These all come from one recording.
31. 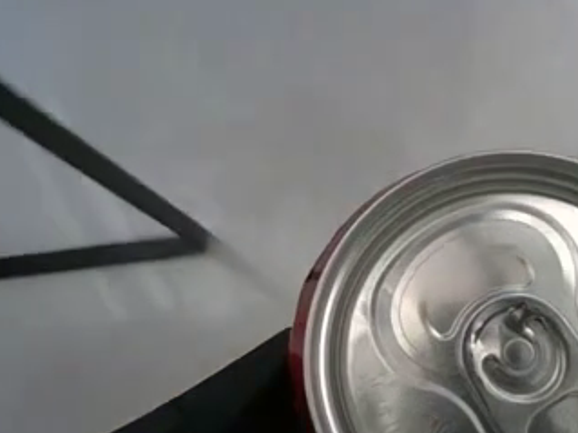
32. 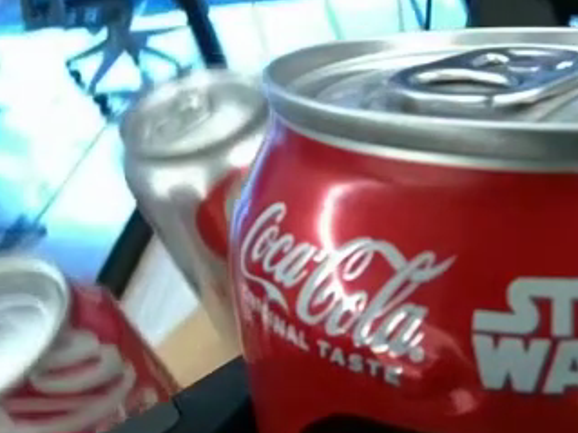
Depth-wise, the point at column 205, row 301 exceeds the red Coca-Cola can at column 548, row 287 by 8.1 inches.
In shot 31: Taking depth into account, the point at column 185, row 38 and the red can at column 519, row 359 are 11.7 inches apart.
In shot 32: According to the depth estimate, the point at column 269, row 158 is 2.7 inches from the camera.
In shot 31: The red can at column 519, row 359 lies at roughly 2.8 inches from the camera.
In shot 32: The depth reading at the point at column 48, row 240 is 84.8 inches.
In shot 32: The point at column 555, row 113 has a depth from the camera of 2.3 inches.
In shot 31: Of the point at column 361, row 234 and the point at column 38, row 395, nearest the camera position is the point at column 361, row 234.
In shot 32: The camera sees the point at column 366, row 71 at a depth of 3.0 inches.
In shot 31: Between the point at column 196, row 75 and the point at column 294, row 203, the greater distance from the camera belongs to the point at column 196, row 75.
